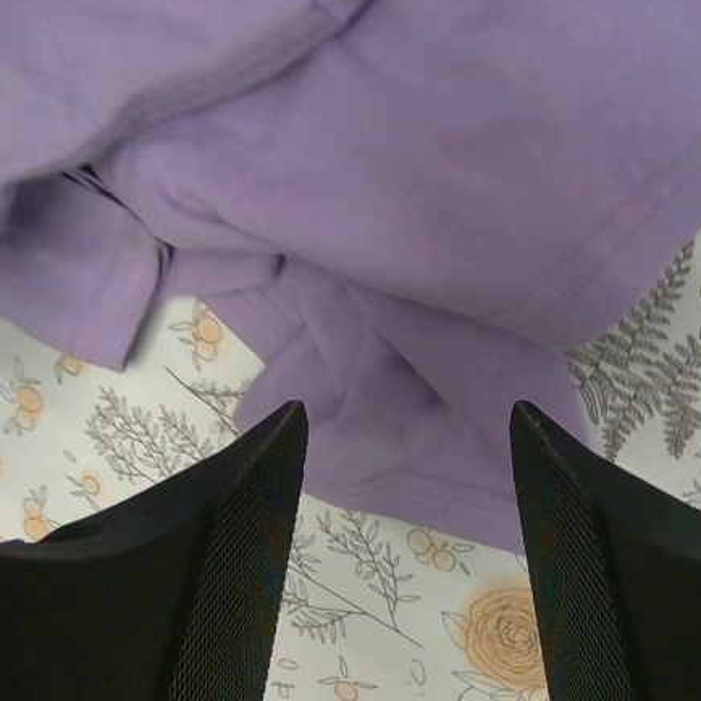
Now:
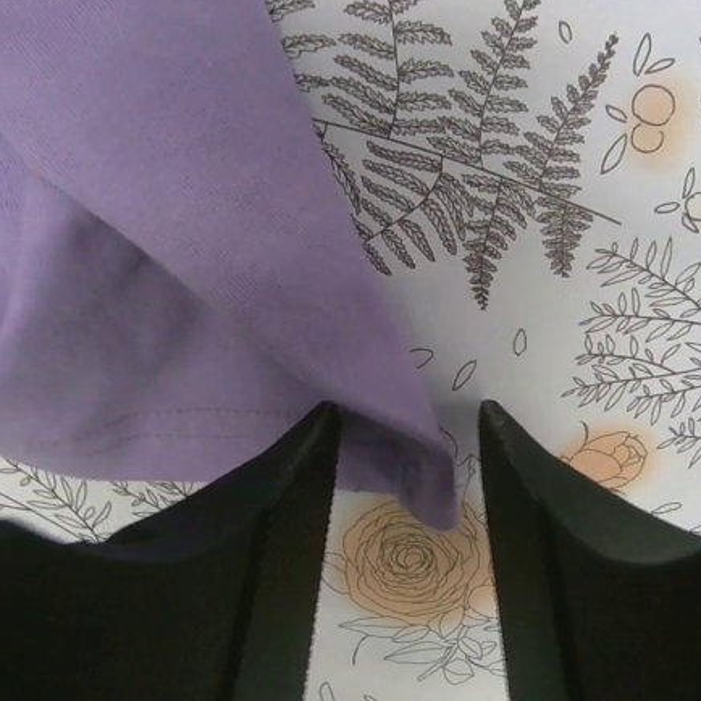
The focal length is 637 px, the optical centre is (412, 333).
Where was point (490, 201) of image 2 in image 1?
[629, 394]
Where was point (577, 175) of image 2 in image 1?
[698, 389]
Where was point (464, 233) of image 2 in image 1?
[606, 411]
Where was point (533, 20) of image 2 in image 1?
[682, 282]
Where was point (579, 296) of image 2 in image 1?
[685, 474]
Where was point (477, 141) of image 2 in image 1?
[627, 352]
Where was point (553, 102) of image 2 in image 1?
[688, 337]
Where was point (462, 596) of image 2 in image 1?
hidden
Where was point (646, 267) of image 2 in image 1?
out of view
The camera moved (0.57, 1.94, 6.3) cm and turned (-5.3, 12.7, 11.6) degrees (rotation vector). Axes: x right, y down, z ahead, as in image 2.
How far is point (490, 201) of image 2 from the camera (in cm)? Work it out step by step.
Match in image 1: (629, 394)
Lens distortion: small
With the camera's turn undone = (629, 394) rotated by (5.3, -12.7, -11.6) degrees = (482, 305)
Parallax in y = 305 - 201 = 104 px
Pixels from centre = 305 - 333 = -28 px
Depth = (focal length * move down - pixels from centre * move ahead) / parallax = (637 * 1.94 - (-28) * 6.3) / 104 = (1235.78 - (-176.4)) / 104 = 1412.18 / 104 = 13.6 cm
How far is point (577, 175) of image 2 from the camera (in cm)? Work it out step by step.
Match in image 1: (698, 389)
Lens distortion: small
With the camera's turn undone = (698, 389) rotated by (5.3, -12.7, -11.6) degrees = (541, 287)
Parallax in y = 287 - 175 = 112 px
Pixels from centre = 287 - 333 = -46 px
Depth = (focal length * move down - pixels from centre * move ahead) / parallax = (637 * 1.94 - (-46) * 6.3) / 112 = (1235.78 - (-289.8)) / 112 = 1525.58 / 112 = 13.6 cm
